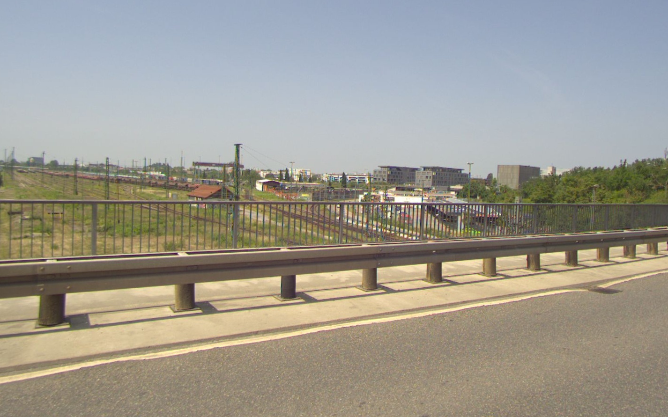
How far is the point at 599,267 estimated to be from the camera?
9465 mm

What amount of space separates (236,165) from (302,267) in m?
62.9

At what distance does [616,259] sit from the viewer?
10.4 meters

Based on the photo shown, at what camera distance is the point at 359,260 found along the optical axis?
6174 mm

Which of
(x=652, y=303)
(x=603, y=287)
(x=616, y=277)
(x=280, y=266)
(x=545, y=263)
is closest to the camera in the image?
(x=280, y=266)

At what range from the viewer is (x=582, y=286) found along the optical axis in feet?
26.2

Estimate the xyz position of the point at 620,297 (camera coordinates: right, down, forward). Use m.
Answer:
(4.30, 1.28, 7.22)

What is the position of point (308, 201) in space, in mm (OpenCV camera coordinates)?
(-508, -142, 9176)

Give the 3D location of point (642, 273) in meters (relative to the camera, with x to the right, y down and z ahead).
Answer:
(5.90, 1.19, 9.21)

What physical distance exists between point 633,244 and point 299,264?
11.2 meters

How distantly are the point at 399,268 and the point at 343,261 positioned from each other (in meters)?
2.23

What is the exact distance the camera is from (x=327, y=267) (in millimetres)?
5928

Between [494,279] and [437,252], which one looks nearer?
[437,252]

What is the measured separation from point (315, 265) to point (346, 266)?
50 cm

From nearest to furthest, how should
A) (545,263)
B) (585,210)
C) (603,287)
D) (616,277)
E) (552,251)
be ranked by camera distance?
1. (603,287)
2. (616,277)
3. (545,263)
4. (552,251)
5. (585,210)

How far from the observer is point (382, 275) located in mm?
7397

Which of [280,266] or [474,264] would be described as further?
[474,264]

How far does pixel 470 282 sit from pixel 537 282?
1.31 metres

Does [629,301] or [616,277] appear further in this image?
[616,277]

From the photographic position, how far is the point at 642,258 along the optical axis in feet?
35.7

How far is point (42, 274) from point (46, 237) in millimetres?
23708

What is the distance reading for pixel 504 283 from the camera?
7487 millimetres

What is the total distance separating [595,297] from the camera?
7130 mm
